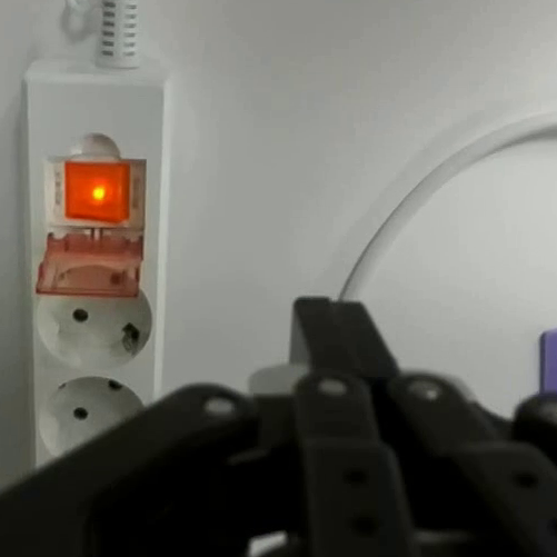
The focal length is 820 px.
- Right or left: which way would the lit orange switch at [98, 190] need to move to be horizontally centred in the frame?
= right
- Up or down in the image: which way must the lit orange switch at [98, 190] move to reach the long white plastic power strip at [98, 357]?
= down
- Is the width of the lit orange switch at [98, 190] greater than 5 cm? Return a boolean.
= false
